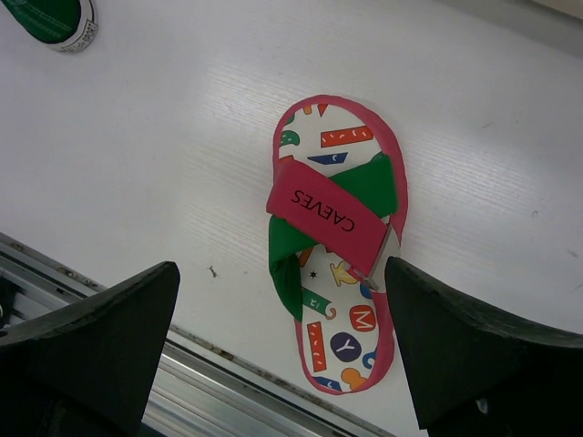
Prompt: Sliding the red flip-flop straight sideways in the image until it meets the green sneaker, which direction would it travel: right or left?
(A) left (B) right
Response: A

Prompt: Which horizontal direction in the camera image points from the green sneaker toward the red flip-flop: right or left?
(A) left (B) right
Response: B

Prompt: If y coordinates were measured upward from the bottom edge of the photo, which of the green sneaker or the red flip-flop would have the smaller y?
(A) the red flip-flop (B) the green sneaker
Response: A

